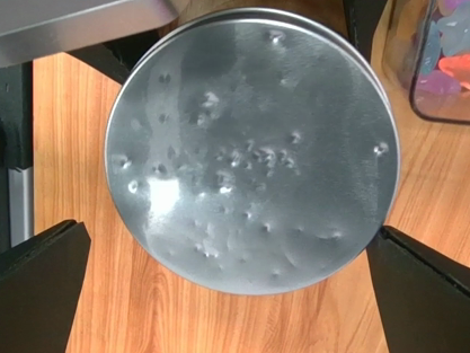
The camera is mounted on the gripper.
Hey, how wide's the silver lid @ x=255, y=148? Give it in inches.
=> 3.2 in
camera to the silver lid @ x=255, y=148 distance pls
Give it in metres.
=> 0.134 m from the camera.
